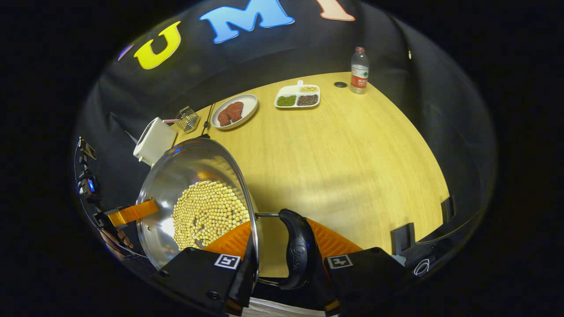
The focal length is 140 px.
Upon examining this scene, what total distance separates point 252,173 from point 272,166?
2.19 inches

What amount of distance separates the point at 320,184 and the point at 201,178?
0.239 meters

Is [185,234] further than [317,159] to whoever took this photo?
No

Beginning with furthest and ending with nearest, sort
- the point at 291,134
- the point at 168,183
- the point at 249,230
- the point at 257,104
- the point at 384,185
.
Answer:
the point at 257,104, the point at 291,134, the point at 384,185, the point at 168,183, the point at 249,230

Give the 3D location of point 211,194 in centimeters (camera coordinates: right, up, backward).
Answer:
(-11.6, -6.0, -20.3)

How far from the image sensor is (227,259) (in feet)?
0.196

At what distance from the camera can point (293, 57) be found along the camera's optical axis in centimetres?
46.7

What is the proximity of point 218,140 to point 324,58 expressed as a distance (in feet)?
2.046

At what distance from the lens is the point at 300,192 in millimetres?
298

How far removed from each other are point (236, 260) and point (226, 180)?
0.498ft

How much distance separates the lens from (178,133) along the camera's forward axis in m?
0.592

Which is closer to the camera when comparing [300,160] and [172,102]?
[300,160]

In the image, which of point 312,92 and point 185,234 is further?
point 312,92

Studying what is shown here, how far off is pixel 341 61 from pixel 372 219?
73.5cm

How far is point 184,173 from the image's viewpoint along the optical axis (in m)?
0.208

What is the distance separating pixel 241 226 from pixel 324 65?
745 millimetres

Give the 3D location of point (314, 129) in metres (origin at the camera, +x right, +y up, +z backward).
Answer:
(0.089, 0.104, -0.379)

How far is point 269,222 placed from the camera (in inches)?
10.87

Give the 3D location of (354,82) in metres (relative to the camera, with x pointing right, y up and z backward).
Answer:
(0.255, 0.321, -0.385)

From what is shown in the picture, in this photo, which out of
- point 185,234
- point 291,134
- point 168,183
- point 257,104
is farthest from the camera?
point 257,104

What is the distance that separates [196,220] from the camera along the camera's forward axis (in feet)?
0.607

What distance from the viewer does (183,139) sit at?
0.544 meters

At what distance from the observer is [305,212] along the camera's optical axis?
0.890ft
